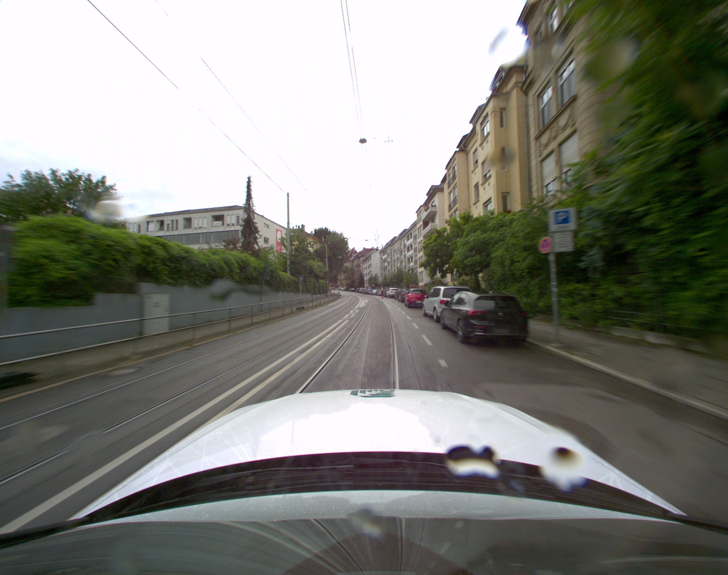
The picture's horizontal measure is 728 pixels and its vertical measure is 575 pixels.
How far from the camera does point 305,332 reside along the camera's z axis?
9946 mm

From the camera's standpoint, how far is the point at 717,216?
5.30m

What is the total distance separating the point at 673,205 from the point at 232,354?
11.8 m

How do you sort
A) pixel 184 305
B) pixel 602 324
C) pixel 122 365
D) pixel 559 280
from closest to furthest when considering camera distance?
pixel 122 365
pixel 602 324
pixel 559 280
pixel 184 305

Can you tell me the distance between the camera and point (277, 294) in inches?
875

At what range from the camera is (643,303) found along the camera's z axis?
268 inches

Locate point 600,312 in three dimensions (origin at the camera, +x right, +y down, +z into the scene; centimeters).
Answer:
(710, 82, 838)

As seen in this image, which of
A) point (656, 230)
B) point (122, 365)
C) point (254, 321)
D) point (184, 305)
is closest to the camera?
point (122, 365)

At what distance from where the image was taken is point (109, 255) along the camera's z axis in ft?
27.6

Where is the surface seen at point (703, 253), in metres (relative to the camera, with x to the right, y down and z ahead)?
(6.77, -0.65, 5.52)

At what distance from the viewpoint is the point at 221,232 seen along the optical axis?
162ft

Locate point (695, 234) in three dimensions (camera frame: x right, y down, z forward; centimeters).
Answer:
(626, -98, 522)

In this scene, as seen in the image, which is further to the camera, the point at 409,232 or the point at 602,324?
the point at 409,232

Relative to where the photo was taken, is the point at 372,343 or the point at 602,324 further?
the point at 602,324

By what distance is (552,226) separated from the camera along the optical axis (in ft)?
23.0

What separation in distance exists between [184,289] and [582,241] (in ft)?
48.7

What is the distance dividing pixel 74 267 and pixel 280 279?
48.6ft

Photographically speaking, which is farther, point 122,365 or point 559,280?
point 559,280

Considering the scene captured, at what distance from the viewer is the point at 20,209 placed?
2029 centimetres

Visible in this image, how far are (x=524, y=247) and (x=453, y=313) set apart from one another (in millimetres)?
4673

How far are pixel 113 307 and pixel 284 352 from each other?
6402 mm

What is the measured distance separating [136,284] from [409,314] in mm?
12034

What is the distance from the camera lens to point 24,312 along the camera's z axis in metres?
6.57
